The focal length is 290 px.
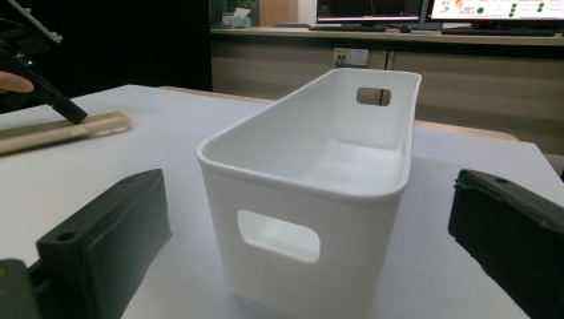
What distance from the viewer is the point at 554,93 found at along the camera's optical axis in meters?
1.20

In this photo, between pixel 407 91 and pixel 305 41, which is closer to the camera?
pixel 407 91

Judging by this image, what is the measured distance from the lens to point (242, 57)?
1.72 metres

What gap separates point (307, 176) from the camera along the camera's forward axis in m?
0.30

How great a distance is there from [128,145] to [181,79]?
128.6 centimetres

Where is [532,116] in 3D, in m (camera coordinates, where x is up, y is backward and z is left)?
(0.191, -1.258, -1.106)

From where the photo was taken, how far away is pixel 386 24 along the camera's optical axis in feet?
5.34

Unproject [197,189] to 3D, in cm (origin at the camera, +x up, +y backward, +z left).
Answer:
(-3.0, -28.7, 8.3)

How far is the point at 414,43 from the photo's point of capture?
40.44 inches

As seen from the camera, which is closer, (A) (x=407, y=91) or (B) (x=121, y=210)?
(B) (x=121, y=210)

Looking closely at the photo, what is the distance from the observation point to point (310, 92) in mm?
272

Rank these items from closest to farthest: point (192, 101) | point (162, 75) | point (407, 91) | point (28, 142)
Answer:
point (407, 91) < point (28, 142) < point (192, 101) < point (162, 75)

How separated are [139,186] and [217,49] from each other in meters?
1.86

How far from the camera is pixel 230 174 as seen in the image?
0.412ft

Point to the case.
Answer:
(60, 133)

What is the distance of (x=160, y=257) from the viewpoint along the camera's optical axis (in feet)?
0.69

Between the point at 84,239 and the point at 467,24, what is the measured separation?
188.3 cm

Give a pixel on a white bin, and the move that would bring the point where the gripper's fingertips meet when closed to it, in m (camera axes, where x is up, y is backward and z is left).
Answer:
(346, 219), offset (-0.015, 0.001, -0.016)

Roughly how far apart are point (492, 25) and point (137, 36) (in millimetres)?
1805
